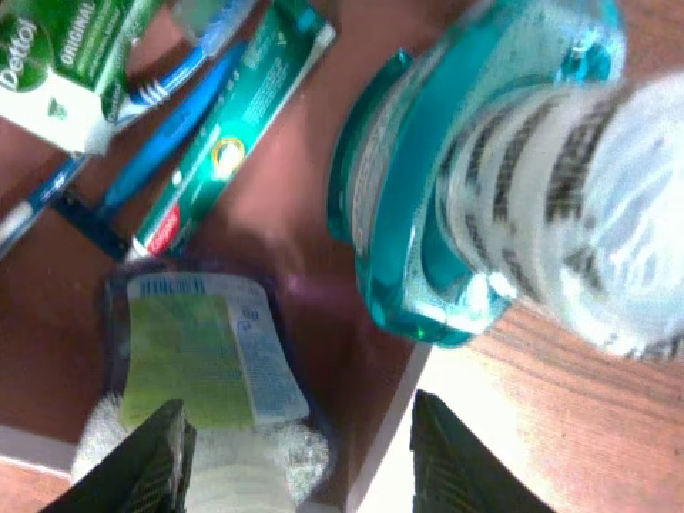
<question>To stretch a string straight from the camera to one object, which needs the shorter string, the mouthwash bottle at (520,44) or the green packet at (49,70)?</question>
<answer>The mouthwash bottle.</answer>
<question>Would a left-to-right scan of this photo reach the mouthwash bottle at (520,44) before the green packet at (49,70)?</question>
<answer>No.</answer>
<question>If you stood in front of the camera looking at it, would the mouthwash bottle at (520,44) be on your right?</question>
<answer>No.</answer>
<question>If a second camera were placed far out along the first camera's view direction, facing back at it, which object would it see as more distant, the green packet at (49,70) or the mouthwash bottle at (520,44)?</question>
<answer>The mouthwash bottle.</answer>
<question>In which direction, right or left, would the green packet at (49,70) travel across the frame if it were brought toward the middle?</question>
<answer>Right.</answer>
